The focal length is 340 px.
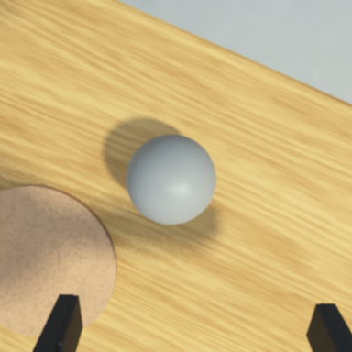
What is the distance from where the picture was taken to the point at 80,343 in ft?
0.678

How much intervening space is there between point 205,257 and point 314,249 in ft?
0.196

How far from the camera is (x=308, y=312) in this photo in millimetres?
191

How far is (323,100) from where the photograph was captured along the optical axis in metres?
0.170

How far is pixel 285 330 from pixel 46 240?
14.6cm

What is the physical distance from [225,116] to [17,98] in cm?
11.2

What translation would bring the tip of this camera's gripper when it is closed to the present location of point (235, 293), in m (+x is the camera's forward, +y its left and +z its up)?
(0.068, -0.026, -0.016)

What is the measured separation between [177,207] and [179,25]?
2.461 feet

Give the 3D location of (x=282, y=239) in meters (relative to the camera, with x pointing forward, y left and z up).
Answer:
(0.184, -0.058, -0.034)

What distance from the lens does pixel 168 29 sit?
0.556 feet

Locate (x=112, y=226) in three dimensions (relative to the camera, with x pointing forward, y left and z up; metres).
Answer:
(0.191, 0.036, -0.029)

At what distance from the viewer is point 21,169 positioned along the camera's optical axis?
0.189 meters

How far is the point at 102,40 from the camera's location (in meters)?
0.173

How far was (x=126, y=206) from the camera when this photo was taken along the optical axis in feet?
0.618

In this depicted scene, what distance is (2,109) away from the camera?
0.184m

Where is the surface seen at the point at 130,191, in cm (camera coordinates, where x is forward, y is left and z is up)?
(15.1, 2.0, -0.7)

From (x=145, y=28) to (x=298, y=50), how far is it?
718mm

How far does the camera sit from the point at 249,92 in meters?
0.172

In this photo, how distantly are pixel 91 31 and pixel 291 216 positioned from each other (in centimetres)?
14.3
